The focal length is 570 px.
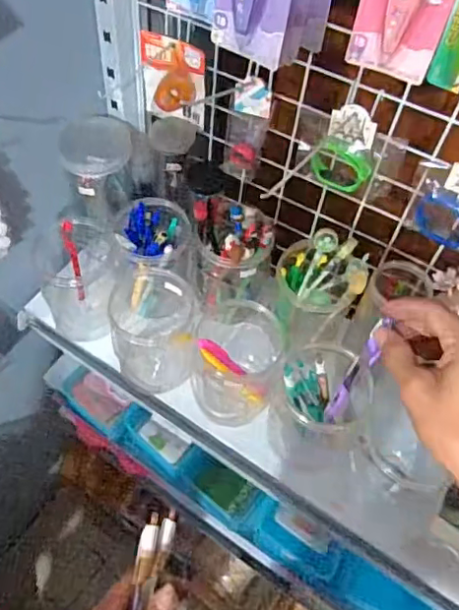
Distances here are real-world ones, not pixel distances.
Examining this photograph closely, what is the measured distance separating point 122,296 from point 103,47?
31.0cm

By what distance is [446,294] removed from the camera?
2.083 ft

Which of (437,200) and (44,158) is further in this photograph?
(44,158)

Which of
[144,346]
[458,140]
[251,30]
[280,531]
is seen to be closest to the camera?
[251,30]

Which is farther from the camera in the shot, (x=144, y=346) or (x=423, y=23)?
(x=144, y=346)

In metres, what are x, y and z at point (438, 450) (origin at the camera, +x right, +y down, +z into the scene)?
(0.138, 0.096, 0.400)

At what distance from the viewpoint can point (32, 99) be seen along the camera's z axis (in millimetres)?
638

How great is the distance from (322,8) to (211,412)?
456 millimetres

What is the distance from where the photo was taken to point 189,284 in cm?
76.0

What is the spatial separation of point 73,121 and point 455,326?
0.516 m

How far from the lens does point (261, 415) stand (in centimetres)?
69.7

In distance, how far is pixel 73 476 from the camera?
1300 mm

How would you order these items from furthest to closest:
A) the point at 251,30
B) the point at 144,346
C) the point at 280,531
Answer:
the point at 280,531
the point at 144,346
the point at 251,30

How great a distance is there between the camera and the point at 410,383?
41.7 centimetres

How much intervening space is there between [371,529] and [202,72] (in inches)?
22.10

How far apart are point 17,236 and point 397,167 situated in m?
0.479

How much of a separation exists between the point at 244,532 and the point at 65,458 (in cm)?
59.8

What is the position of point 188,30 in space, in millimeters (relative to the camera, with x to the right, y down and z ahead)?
(-45, -305, 613)

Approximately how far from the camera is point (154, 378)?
721mm

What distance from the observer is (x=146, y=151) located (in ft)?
2.536

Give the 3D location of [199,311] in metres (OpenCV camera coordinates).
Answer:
(-0.041, 0.008, 0.770)

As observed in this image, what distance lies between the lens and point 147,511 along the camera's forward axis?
1.197 metres

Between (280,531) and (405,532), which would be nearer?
(405,532)
